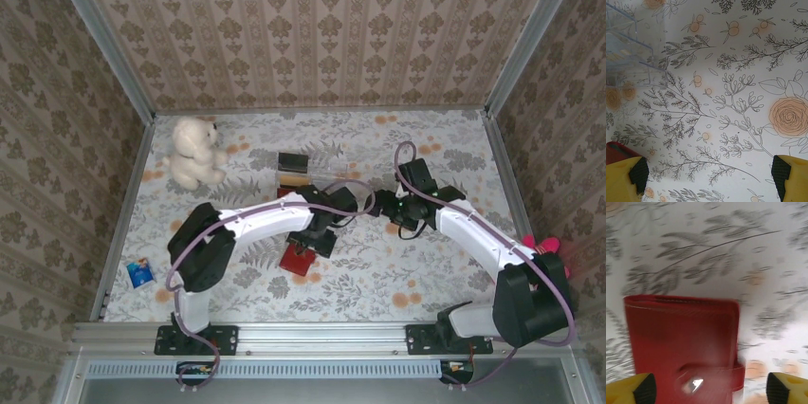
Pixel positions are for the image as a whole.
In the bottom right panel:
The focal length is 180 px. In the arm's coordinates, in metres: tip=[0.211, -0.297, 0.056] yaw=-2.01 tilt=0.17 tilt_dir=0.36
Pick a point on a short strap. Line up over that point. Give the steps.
Short strap: pixel (715, 372)
Spot straight below the gripper: (715, 355)
Gap right in the picture ≈ 0.000 m
Gap up in the picture ≈ -0.014 m
Picture right, in the arm's axes = (cos(yaw), sin(yaw)) = (cos(-2.01), sin(-2.01)) = (-0.425, -0.905)
Picture up, in the arm's axes = (-sin(yaw), cos(yaw)) = (0.905, -0.425)
Move = gap right × picture right + gap up × picture up = 0.000 × (-0.425, -0.905) + (-0.014) × (0.905, -0.425) = (-0.013, 0.006) m
Goal = tip + move = (0.211, -0.297) + (-0.013, 0.006) = (0.198, -0.291) m
Length of the move = √((-0.013)² + 0.006²) = 0.014 m
Lined up to begin with (within 0.02 m)? 0.014 < 0.02, so yes
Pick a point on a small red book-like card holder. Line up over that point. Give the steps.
Small red book-like card holder: pixel (682, 342)
Spot straight below the gripper: (715, 355)
Gap right in the picture ≈ -0.020 m
Gap up in the picture ≈ 0.008 m
Picture right, in the arm's axes = (cos(yaw), sin(yaw)) = (cos(-2.01), sin(-2.01)) = (-0.425, -0.905)
Picture up, in the arm's axes = (-sin(yaw), cos(yaw)) = (0.905, -0.425)
Move = gap right × picture right + gap up × picture up = -0.020 × (-0.425, -0.905) + 0.008 × (0.905, -0.425) = (0.016, 0.015) m
Goal = tip + move = (0.211, -0.297) + (0.016, 0.015) = (0.227, -0.282) m
Length of the move = √(0.016² + 0.015²) = 0.022 m
Lined up to begin with (within 0.02 m)? 0.022 ≥ 0.02, so no
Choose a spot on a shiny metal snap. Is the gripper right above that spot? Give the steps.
Shiny metal snap: pixel (692, 384)
Spot straight below the gripper: (715, 355)
Gap right in the picture ≈ -0.016 m
Gap up in the picture ≈ -0.025 m
Picture right, in the arm's axes = (cos(yaw), sin(yaw)) = (cos(-2.01), sin(-2.01)) = (-0.425, -0.905)
Picture up, in the arm's axes = (-sin(yaw), cos(yaw)) = (0.905, -0.425)
Move = gap right × picture right + gap up × picture up = -0.016 × (-0.425, -0.905) + (-0.025) × (0.905, -0.425) = (-0.016, 0.025) m
Goal = tip + move = (0.211, -0.297) + (-0.016, 0.025) = (0.195, -0.272) m
Length of the move = √((-0.016)² + 0.025²) = 0.030 m
Lined up (within 0.02 m)? 0.030 ≥ 0.02, so no
